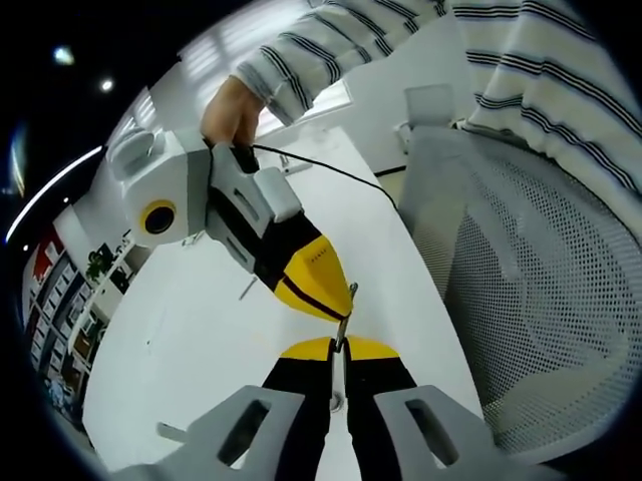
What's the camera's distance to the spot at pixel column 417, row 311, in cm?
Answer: 21.7
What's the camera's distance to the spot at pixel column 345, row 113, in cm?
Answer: 197.5
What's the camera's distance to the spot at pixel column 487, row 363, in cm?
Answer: 14.9
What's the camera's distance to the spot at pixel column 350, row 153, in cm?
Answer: 79.4
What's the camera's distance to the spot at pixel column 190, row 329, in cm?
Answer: 30.7
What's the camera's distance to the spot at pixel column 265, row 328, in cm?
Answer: 26.7
